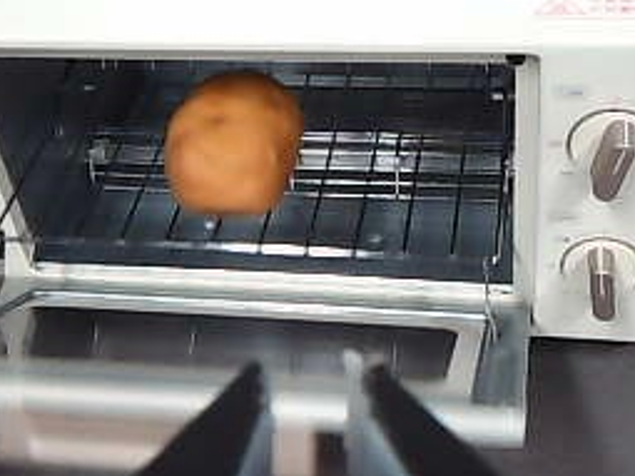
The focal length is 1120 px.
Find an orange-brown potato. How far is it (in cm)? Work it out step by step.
Position in the image: (235, 135)
Edge pixels: (168, 142), (300, 142)
Span in pixels = 300 - 168 = 132 px
Real span ≈ 6.3 cm
Distance = focal length * real span / span in pixels = 1120 * 6.3 / 132 = 53.5 cm
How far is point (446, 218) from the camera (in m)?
0.633
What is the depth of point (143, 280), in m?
0.592
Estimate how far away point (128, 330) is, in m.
0.628
